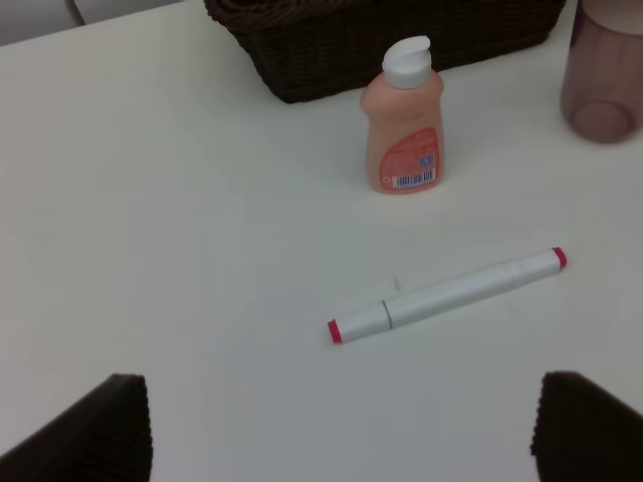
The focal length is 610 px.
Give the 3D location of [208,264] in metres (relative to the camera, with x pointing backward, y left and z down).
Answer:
(-0.427, 0.078, 0.019)

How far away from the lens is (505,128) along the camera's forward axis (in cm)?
47.3

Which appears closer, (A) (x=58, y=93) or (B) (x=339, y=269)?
(B) (x=339, y=269)

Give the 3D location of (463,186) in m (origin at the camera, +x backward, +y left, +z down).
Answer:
(-0.444, -0.104, -0.038)

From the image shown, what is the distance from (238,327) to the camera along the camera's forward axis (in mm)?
396

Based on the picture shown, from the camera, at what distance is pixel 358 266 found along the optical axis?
0.413 meters

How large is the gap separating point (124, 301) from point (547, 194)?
0.302 m

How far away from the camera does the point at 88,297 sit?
421 mm

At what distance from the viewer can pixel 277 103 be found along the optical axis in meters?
0.512

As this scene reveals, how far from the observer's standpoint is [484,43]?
0.501 metres

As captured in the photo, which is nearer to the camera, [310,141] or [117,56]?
[310,141]

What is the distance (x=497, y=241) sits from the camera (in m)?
0.414

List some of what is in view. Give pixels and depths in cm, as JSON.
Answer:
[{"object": "worktop", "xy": [150, 250], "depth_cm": 43.9}, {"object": "marker", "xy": [447, 295], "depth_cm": 38.3}]

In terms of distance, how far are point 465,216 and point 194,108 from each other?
0.807 ft

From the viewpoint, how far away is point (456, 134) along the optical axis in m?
0.474

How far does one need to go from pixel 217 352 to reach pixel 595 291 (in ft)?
0.788

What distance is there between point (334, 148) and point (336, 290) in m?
0.129

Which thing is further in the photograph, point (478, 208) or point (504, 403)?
point (478, 208)
